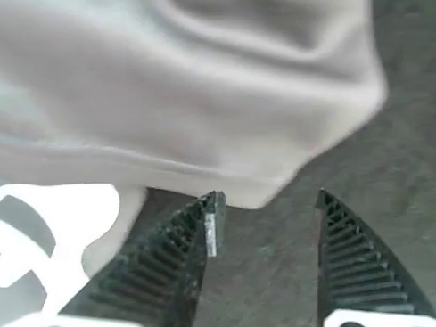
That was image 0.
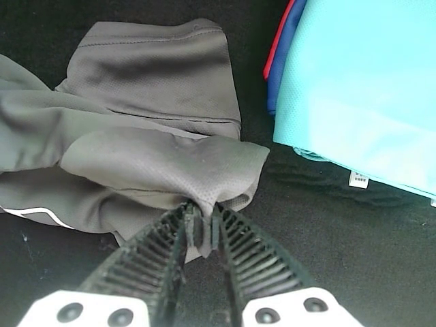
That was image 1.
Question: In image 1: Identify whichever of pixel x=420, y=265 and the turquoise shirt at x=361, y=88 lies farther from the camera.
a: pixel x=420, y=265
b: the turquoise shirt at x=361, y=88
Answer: a

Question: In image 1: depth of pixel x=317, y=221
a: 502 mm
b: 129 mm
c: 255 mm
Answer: c

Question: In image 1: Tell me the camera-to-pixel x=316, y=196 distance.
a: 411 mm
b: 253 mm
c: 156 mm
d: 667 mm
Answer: b

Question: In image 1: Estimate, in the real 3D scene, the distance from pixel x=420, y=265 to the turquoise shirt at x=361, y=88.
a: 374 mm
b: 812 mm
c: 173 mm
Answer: c

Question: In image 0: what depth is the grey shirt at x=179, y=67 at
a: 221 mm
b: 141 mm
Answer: b

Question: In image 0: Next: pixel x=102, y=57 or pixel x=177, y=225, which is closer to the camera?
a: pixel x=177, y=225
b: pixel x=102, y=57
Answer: a

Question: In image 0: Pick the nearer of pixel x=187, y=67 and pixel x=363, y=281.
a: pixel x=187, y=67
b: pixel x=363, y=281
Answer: b

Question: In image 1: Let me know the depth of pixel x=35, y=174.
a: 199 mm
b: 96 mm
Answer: a

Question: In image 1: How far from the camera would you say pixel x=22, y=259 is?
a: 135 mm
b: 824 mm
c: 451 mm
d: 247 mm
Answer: d

